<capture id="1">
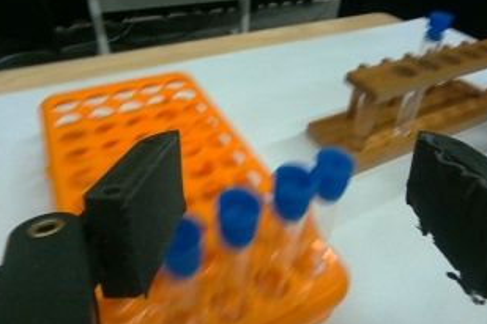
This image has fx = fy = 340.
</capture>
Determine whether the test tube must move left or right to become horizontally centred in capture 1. Left.
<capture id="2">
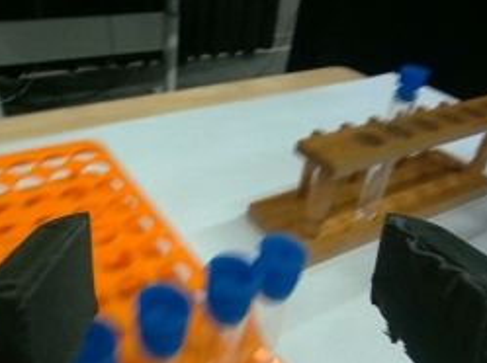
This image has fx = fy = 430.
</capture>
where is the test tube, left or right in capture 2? Right.
